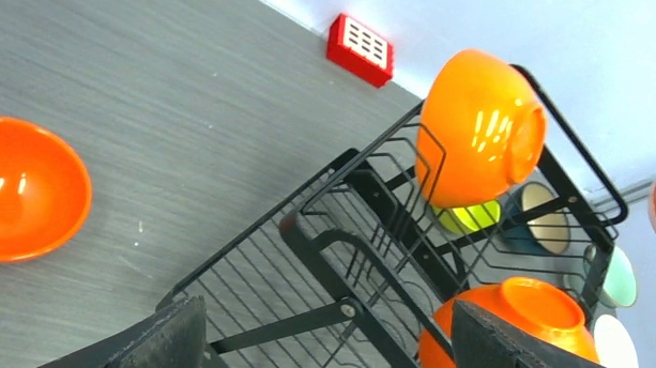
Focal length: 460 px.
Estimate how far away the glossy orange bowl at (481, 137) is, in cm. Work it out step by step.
Real size ≈ 10.0 cm
Edges: (469, 206), (494, 58)
Size in the image = sqrt((494 - 469)^2 + (206 - 58)^2) = 150 px
Depth = focal length * real size / size in the image = 460 * 10.0 / 150 = 30.7 cm
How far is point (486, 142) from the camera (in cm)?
29.7
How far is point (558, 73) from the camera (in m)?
0.71
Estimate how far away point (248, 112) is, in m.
0.54
